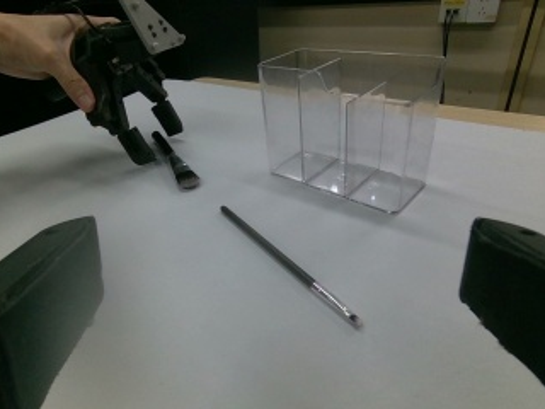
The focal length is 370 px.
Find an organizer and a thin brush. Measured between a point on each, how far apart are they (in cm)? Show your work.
Organizer: pixel (351, 101), depth ≈ 24.9 cm
Thin brush: pixel (188, 179), depth ≈ 34.1 cm
Offset in the image plane ≈ 13.3 cm
Depth offset = 34.1 − 24.9 = 9.2 cm
Distance = √(offset in the image plane² + depth offset²) = √(13.3² + 9.2²) = 16.2 cm
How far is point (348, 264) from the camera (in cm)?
23.7
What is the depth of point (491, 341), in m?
0.18
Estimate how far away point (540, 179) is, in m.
0.29
